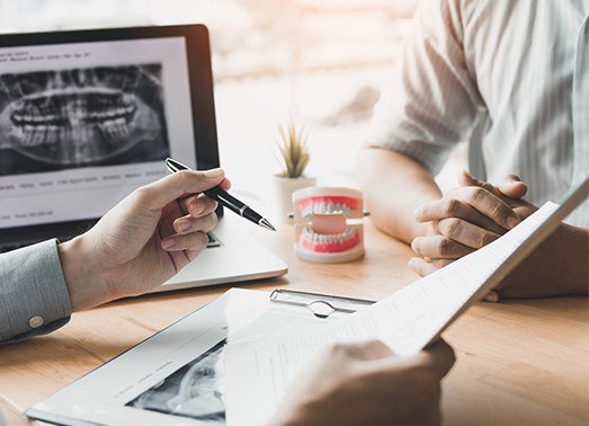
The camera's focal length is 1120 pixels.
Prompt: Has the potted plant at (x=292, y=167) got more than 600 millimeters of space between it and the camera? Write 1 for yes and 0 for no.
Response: 1

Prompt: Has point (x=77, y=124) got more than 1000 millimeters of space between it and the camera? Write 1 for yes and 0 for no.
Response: 1

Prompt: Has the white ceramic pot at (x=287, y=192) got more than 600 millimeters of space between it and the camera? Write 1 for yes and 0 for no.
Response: 1

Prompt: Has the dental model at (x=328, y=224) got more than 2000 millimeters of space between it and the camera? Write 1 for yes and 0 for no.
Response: 0

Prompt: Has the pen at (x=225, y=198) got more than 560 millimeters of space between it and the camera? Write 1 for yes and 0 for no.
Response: 1

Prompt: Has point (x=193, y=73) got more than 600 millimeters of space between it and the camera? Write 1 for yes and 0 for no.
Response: 1

